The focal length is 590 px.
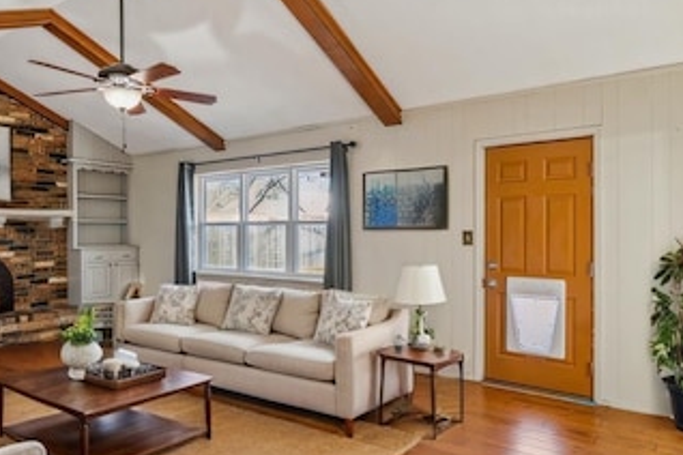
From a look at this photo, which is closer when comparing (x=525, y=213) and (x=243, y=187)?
(x=525, y=213)

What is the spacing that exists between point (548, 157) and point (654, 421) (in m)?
2.05

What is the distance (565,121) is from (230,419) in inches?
133

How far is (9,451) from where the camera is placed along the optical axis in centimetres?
194

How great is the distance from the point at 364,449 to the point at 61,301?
533 cm

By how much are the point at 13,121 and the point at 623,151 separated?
257 inches

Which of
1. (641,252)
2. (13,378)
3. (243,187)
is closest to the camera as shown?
(13,378)

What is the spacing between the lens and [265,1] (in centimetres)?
435

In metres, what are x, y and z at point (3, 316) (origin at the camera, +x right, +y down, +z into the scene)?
(-3.96, 1.03, 6.54)

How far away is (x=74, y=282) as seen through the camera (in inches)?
290

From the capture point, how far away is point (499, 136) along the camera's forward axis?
5.00 meters

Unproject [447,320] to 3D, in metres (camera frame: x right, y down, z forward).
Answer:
(0.92, 0.82, 5.29)

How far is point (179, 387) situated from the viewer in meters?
3.54

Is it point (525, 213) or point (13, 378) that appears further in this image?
point (525, 213)

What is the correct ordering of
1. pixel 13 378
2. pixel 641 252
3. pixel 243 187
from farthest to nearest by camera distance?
pixel 243 187 > pixel 641 252 > pixel 13 378

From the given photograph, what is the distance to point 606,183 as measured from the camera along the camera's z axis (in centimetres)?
453

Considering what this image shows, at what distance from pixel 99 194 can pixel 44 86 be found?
1.81m

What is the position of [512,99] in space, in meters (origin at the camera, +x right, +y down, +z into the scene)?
(1.38, -1.06, 4.94)

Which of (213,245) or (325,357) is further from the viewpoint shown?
(213,245)

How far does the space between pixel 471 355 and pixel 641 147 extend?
6.96 feet

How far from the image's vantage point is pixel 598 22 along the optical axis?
401cm

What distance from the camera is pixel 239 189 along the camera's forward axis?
702 cm

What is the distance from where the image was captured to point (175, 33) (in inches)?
197
